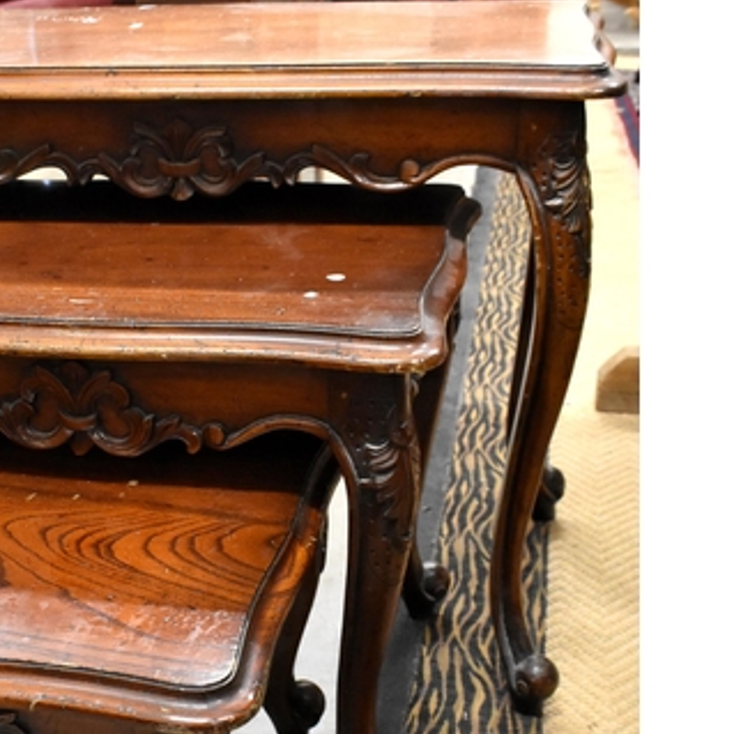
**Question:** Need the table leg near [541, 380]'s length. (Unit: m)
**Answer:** 0.44

